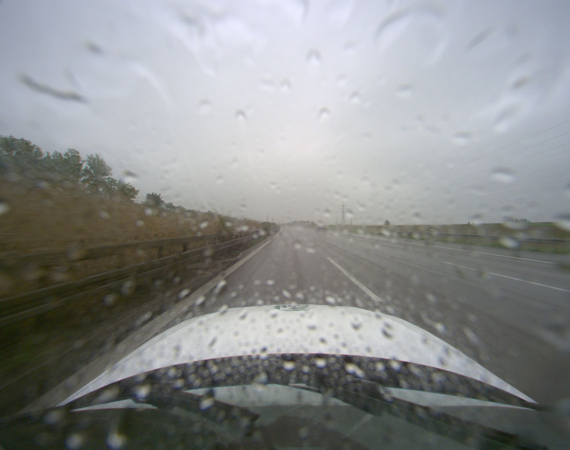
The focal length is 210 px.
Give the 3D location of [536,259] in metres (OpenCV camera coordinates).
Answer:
(10.21, 1.45, 8.79)

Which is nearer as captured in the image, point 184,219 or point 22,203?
point 22,203

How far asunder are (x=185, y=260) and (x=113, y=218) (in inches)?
89.1

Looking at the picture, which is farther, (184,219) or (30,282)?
(184,219)

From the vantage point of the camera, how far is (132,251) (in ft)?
13.5

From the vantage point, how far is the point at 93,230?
3.88 m

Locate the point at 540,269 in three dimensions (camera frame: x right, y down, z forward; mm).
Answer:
(8127, 1463, 6897)

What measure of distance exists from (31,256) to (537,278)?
36.4ft

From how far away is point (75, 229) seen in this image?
3525mm

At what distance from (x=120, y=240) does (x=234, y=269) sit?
371cm

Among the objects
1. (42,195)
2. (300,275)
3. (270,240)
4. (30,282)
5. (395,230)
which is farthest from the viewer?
(395,230)

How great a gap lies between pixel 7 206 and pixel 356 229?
5366 centimetres

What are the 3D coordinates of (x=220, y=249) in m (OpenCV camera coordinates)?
(-3.25, 1.22, 10.04)

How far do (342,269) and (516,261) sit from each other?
728 cm

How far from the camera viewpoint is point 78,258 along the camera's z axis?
2.98 metres

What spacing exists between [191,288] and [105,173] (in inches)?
1565

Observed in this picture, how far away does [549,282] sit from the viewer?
5.48 meters

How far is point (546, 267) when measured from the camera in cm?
716

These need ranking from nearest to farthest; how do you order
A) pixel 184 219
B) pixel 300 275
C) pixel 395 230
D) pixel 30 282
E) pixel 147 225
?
pixel 30 282, pixel 147 225, pixel 300 275, pixel 184 219, pixel 395 230

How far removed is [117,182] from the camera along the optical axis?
3892 cm

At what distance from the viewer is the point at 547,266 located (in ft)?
24.3

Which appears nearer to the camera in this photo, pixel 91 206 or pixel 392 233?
pixel 91 206

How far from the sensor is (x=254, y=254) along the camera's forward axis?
11539 millimetres
